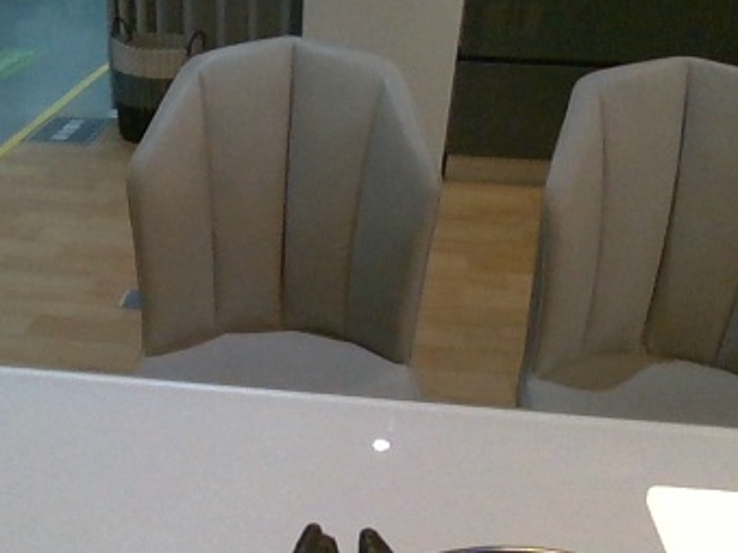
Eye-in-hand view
Given the spot at x=608, y=118 and the spot at x=94, y=490, the farther one from the lens is the spot at x=608, y=118.
Given the spot at x=120, y=410 and the spot at x=373, y=207, the farther one from the lens is the spot at x=373, y=207.
Given the spot at x=329, y=362 and the spot at x=425, y=525, the farther one from the lens is the spot at x=329, y=362.
As the crow flies, the spot at x=329, y=362 to the spot at x=120, y=410 is 69 cm.
The segment joining the spot at x=149, y=244 and the spot at x=94, y=490 has a length of 72 cm.
